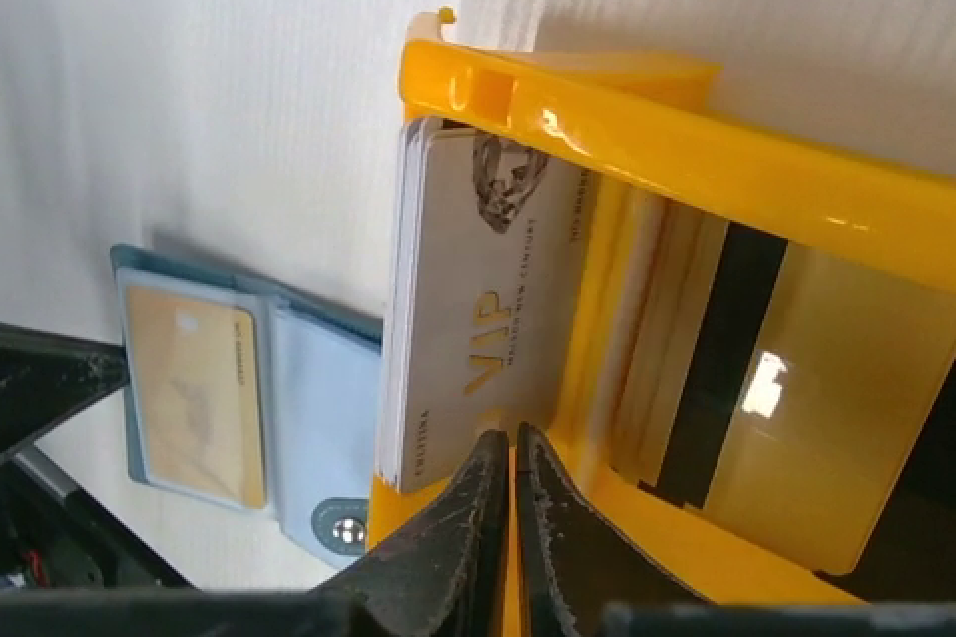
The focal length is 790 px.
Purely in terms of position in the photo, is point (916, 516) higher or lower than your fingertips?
lower
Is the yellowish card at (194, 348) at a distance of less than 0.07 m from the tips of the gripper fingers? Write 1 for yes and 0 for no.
0
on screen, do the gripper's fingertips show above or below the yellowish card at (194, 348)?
below
